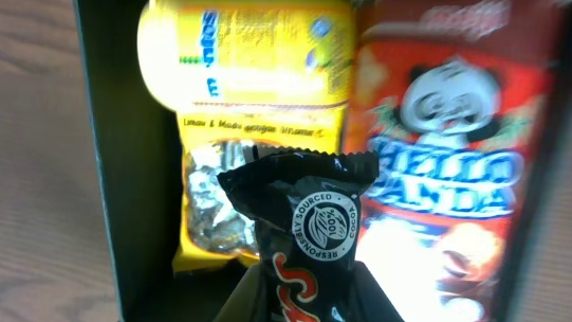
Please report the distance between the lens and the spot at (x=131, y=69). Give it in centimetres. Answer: 17.7
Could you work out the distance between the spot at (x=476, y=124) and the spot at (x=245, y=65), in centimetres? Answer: 9.1
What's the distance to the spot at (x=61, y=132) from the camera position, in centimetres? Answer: 26.3
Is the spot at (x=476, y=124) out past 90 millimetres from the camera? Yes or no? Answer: yes
